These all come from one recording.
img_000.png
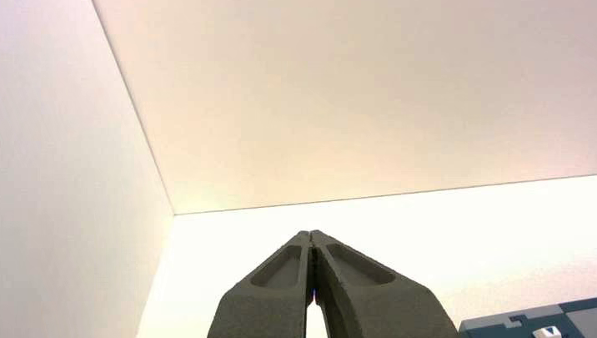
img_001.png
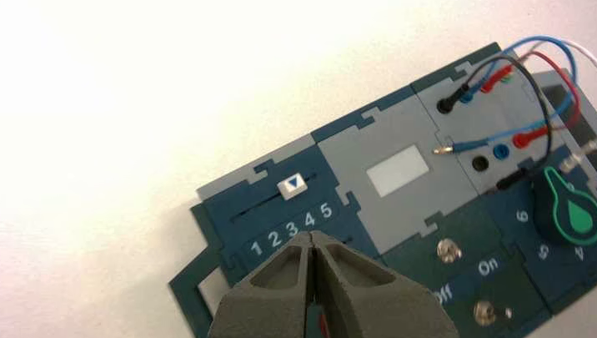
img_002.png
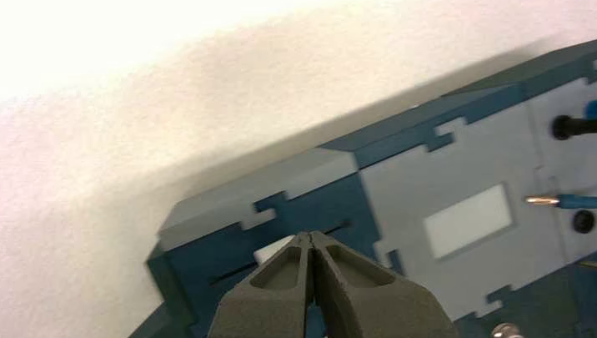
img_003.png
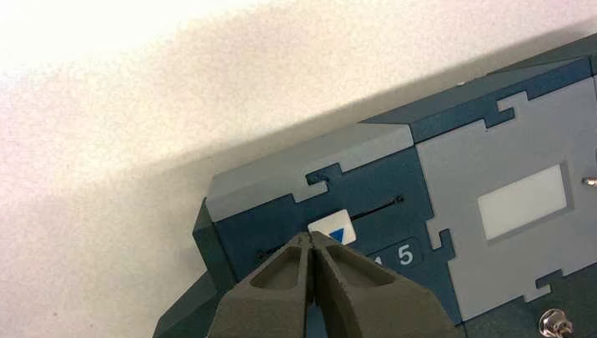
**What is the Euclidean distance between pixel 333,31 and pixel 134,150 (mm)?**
150

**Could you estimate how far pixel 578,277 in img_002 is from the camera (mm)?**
211

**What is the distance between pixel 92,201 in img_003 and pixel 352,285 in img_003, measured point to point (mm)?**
200

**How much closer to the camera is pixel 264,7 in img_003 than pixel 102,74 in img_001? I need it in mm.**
133

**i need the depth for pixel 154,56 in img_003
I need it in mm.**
223

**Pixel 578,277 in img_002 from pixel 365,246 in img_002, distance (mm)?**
134

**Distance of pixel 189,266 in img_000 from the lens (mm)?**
547

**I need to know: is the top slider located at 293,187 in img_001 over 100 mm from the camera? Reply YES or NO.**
YES

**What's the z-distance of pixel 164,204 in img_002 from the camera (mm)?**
242

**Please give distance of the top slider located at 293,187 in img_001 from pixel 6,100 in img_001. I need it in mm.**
306

